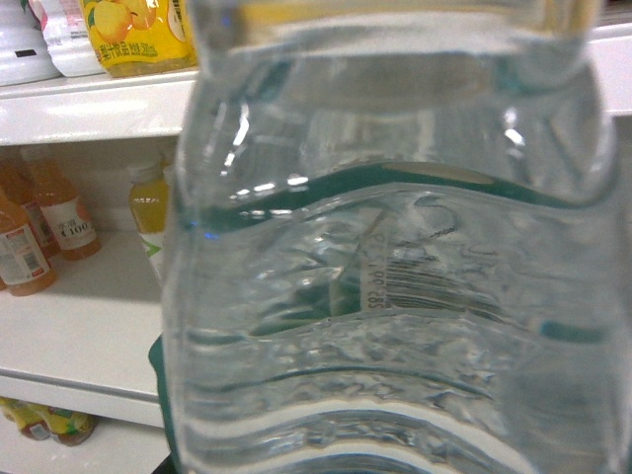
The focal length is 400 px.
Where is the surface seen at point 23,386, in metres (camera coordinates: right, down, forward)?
(-0.350, 0.162, 0.456)

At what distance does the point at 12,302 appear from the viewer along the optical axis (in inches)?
22.99

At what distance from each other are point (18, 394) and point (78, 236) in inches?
11.10

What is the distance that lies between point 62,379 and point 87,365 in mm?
27

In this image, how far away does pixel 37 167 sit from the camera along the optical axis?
2.003 ft

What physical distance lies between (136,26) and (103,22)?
26 mm

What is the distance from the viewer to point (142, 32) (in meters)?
0.244

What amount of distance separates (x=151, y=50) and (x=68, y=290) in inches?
19.11

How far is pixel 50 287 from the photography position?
1.995ft

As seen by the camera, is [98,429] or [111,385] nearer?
[111,385]

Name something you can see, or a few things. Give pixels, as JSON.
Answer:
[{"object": "clear ribbed water bottle", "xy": [395, 276]}]

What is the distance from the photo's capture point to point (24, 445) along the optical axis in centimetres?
71.9

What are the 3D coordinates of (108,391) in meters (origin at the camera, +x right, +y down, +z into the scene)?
(-0.233, 0.156, 0.423)

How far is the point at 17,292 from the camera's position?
23.30 inches

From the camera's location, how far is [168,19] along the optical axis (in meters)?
0.241

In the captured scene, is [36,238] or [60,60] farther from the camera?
[36,238]

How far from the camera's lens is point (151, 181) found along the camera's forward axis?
0.485 meters
